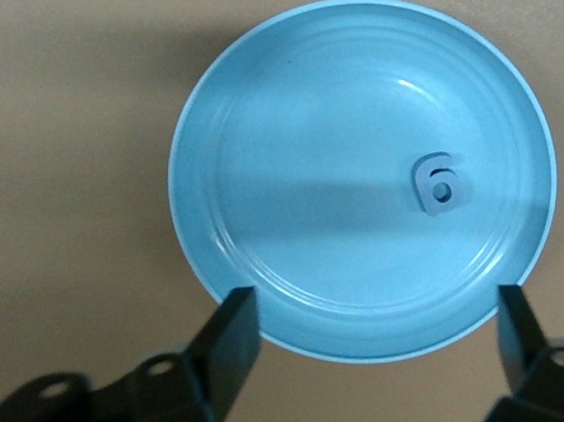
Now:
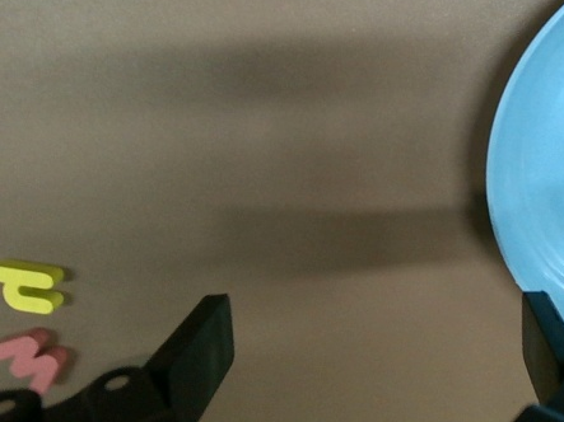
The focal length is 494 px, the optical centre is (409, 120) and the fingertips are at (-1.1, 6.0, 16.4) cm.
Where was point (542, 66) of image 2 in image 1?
[229, 85]
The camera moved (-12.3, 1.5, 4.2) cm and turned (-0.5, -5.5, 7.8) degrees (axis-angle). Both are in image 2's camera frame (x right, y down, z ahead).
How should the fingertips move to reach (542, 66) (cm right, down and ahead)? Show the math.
Match in image 1: (229, 85)
Lens distortion: small
With the camera's turn undone = (229, 85) rotated by (0.5, 5.5, -7.8) degrees = (278, 103)
Disparity in x = 278 - 542 = -264 px
Pixels from centre = 278 - 409 = -131 px
Depth = (focal length * move right - pixels from centre * move ahead) / disparity = (494 * (-12.3) - (-131) * 4.2) / (-264) = (-6076.2 - (-550.2)) / (-264) = -5526 / (-264) = 20.9 cm
Right of the camera = (x - centre x) * depth / focal length = (542 - 409) * 20.9 / 494 = 5.6 cm
Down from the camera = (y - centre y) * depth / focal length = (66 - 120) * 20.9 / 494 = -2.3 cm
Offset = (right, down, depth) - fingertips = (5.6, -2.3, 20.9) - (-1.1, 6.0, 16.4) = (6.7, -8.3, 4.5) cm
Between the fingers? no
